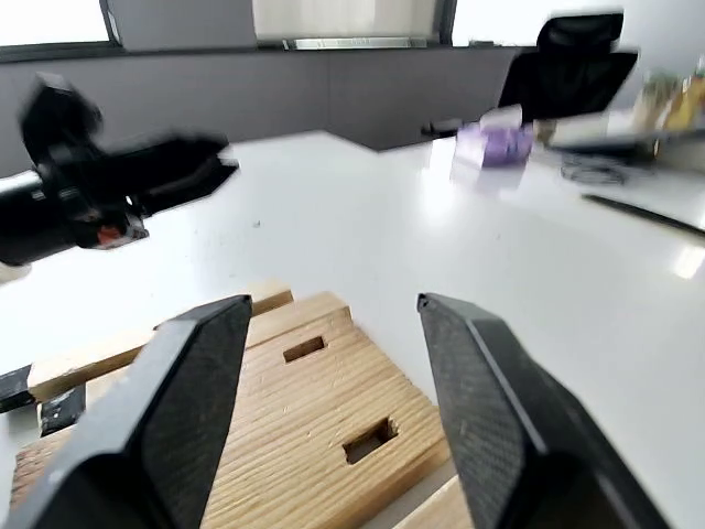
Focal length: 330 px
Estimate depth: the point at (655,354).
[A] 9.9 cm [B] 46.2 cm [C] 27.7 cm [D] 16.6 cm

C

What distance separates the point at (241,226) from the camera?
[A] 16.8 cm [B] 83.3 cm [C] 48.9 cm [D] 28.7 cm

C

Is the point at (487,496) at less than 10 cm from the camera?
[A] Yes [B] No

A

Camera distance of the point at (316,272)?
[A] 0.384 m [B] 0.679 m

A

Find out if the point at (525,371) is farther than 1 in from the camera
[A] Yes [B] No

A

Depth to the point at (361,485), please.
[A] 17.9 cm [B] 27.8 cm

A

